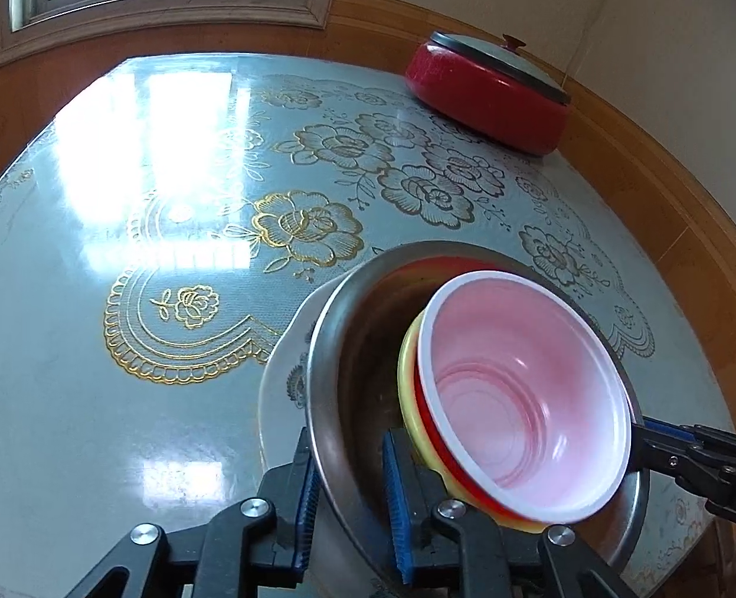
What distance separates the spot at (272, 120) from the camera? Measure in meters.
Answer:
0.403 meters.
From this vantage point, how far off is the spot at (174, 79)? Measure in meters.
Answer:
Looks like 0.460 meters.
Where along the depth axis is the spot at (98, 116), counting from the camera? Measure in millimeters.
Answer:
Roughly 343 millimeters from the viewpoint.
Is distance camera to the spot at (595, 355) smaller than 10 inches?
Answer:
yes
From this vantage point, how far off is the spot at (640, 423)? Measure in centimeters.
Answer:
About 14.5 centimeters.
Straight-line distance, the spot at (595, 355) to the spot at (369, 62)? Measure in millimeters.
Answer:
~1411 millimeters
